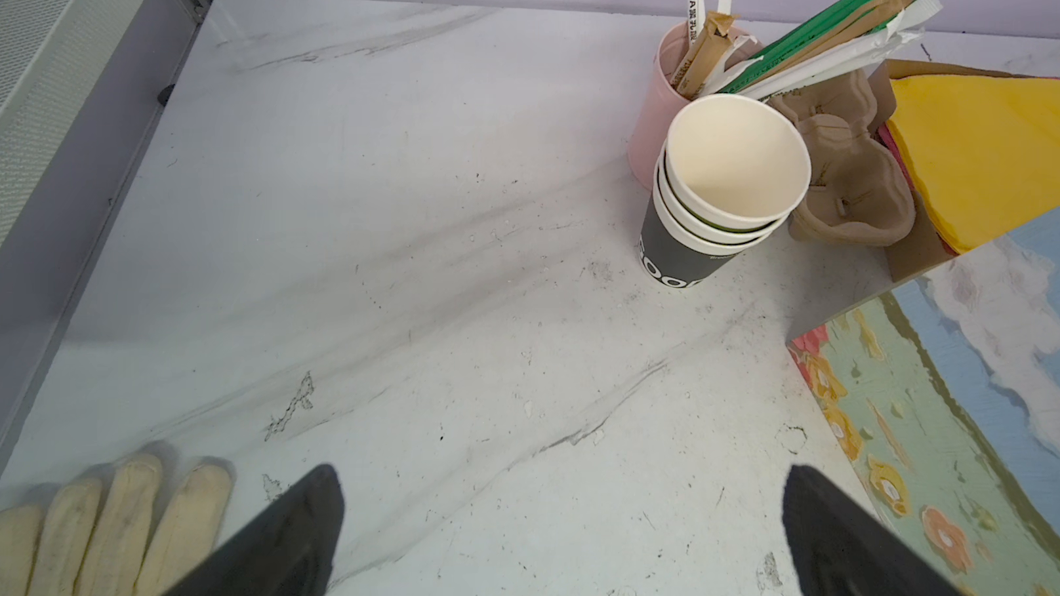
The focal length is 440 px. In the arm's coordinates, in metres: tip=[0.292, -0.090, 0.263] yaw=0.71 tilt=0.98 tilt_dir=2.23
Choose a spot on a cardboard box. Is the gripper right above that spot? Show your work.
Cardboard box: at (918, 253)
Spot straight below the gripper: (537, 505)
Gap right in the image ≈ 0.323 m
Gap up in the image ≈ 0.176 m
Image right, in the arm's axes = (cos(yaw), sin(yaw)) = (cos(0.71), sin(0.71)) = (0.758, 0.652)
Image up, in the arm's axes = (-sin(yaw), cos(yaw)) = (-0.652, 0.758)
Move = gap right × image right + gap up × image up = 0.323 × (0.758, 0.652) + 0.176 × (-0.652, 0.758) = (0.130, 0.344) m
Goal = tip + move = (0.292, -0.090) + (0.130, 0.344) = (0.422, 0.254) m
Distance to move = √(0.130² + 0.344²) = 0.368 m
Lined up (within 0.02 m)? 0.368 ≥ 0.02, so no
